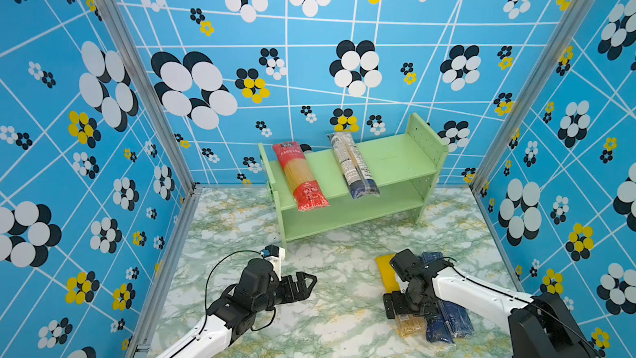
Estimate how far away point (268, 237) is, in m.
1.071
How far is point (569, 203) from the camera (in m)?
0.811
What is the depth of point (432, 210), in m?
1.150
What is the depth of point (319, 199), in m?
0.771
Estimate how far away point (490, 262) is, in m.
1.001
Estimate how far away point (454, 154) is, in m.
1.131
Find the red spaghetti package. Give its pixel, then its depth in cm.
(309, 194), 76.8 cm
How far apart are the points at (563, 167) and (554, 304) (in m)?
0.563
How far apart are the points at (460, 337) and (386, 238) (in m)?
0.377
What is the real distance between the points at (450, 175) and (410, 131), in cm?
35.4
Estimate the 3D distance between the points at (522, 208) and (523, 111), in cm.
31.7
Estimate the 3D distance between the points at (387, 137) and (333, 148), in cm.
20.7
